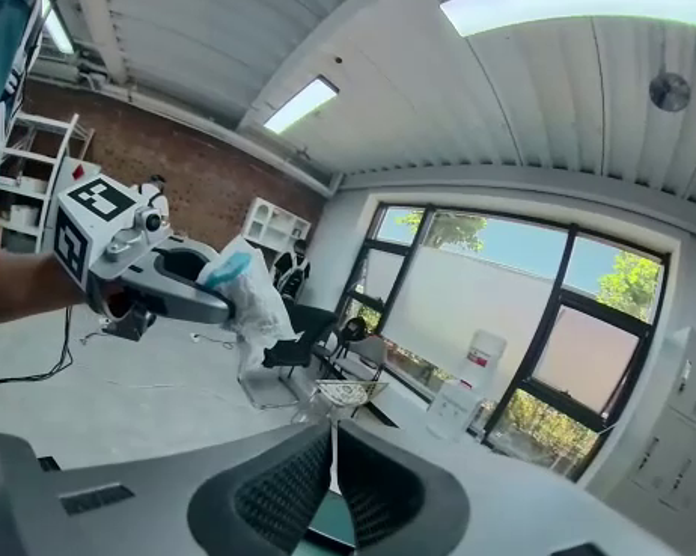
How far does the point at [201, 443] lie from the point of view of this shot? A rough figure will do.
As far as I can tell, the point at [201, 443] is 86 centimetres from the camera.
I'd like the distance from the camera to the point at [344, 404]. A rough figure will do.
The range from the camera to the point at [344, 404] is 121 centimetres.
From this vantage point, how far off is the point at [299, 329]? A rough figure will do.
The point at [299, 329] appears at a camera distance of 153 centimetres.
Which one's further back, the point at [464, 369] or the point at [134, 284]?
Measured from the camera, the farther of the point at [464, 369] and the point at [134, 284] is the point at [464, 369].
The point at [380, 409] is how far from the camera? A rough figure will do.
The point at [380, 409] is at a depth of 210 centimetres.
